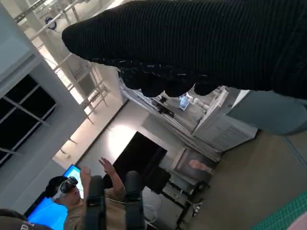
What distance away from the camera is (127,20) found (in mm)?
70

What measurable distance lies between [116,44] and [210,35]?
0.114 ft

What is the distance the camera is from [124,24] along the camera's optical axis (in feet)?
0.23

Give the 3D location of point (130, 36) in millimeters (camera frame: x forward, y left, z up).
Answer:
(71, 8, 29)

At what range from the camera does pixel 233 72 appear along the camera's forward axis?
62 mm

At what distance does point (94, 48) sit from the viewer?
0.08 meters

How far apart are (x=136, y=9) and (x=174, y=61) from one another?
0.95 inches

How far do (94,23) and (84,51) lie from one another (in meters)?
0.01

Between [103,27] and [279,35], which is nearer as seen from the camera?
[279,35]

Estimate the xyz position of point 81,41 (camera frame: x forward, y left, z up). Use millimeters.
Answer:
(80, 30, 30)

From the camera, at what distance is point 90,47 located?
7.9 centimetres

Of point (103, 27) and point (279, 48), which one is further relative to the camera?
point (103, 27)

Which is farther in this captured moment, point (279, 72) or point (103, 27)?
point (103, 27)

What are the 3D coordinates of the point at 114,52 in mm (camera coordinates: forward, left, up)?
(76, 15, 24)

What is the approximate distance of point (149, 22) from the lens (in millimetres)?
67

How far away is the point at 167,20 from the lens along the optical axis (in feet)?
0.21

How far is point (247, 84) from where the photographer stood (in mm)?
62

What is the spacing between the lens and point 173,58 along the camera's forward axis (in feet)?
0.22

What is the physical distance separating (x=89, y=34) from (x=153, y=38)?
28mm
